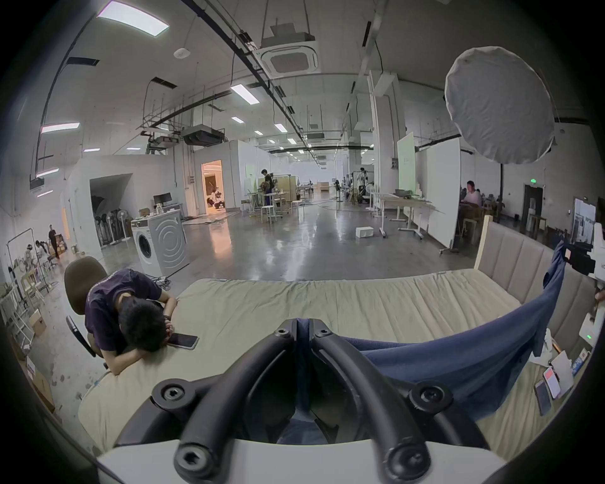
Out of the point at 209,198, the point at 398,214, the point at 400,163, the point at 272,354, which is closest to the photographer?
the point at 272,354

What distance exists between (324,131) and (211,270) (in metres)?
7.091

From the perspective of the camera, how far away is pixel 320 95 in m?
5.237

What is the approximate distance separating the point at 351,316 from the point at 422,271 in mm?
1708

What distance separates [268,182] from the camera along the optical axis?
5.959m

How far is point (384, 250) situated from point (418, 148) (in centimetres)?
284.3

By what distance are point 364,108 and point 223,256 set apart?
6908 millimetres

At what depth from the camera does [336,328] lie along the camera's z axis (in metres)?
0.653

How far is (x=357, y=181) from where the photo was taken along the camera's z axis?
6.556 m

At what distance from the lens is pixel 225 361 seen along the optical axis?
50.2 cm

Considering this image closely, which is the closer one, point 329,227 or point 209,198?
point 329,227

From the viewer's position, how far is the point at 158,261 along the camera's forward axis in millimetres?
1801

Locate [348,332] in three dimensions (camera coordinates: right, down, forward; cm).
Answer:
(17.7, 34.6, 62.5)

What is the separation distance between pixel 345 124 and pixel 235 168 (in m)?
4.827

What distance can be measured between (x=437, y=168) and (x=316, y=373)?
365.3 cm

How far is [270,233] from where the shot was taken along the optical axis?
388.6 centimetres

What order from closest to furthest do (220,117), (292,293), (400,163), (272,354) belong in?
(272,354) → (292,293) → (400,163) → (220,117)

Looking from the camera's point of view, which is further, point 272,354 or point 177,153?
point 177,153

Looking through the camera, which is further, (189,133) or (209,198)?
(209,198)

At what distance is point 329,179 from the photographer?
267.98 inches

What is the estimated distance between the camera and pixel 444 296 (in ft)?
2.367

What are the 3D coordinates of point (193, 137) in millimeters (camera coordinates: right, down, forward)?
(-3940, -3826, 4998)

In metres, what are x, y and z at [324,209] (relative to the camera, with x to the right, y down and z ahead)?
(0.728, -1.110, 5.933)
